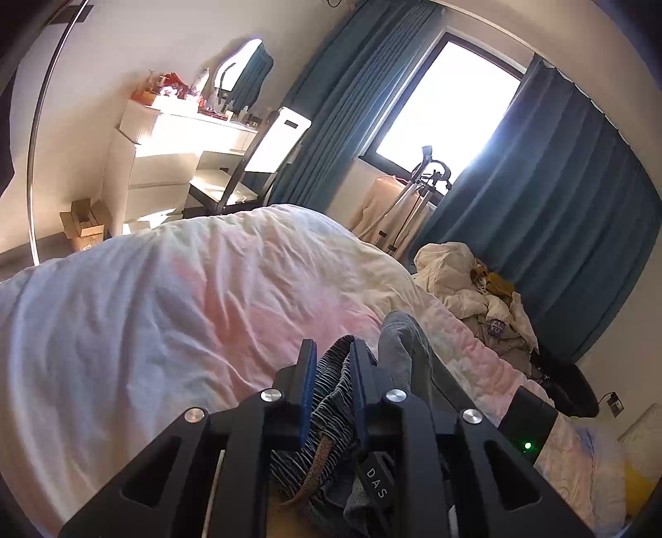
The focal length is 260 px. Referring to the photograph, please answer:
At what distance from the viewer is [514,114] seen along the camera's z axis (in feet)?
3.345

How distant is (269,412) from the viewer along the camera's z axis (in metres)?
0.071

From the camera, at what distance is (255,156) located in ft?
3.235

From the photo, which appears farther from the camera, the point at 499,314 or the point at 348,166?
the point at 348,166

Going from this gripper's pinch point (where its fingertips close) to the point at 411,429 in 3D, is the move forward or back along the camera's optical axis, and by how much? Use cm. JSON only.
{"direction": "back", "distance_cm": 7.0}

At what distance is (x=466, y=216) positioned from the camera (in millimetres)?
1370

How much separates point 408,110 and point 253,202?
1.291m

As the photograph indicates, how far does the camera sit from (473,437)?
5.5cm

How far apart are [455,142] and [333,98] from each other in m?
0.906

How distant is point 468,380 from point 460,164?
4.952ft

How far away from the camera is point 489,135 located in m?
1.154

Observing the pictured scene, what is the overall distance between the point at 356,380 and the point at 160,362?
0.198 m

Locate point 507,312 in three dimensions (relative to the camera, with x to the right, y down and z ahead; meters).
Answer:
(0.863, 0.142, 1.009)

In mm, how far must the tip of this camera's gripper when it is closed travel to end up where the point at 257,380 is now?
151

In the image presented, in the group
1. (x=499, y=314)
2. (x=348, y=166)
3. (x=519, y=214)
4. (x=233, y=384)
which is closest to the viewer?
(x=233, y=384)

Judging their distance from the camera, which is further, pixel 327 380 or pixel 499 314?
pixel 499 314

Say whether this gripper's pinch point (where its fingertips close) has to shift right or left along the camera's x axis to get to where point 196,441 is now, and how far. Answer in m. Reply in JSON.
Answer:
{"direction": "left", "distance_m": 0.037}

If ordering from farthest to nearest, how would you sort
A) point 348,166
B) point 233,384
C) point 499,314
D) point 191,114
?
point 348,166
point 499,314
point 191,114
point 233,384

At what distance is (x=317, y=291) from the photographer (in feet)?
1.411

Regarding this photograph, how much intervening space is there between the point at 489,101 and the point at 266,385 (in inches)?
83.08

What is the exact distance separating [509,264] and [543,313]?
46.8 centimetres

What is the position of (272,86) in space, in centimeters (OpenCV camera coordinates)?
(-39.5, -135.7, 132.8)

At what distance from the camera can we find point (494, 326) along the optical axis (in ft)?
3.316

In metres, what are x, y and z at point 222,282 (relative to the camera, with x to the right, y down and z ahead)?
(-0.141, 0.000, 0.310)

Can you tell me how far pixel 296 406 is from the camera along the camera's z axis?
74mm

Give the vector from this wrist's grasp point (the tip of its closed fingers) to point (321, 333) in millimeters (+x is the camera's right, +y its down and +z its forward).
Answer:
(-12, 37, 225)

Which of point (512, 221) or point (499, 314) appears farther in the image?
point (512, 221)
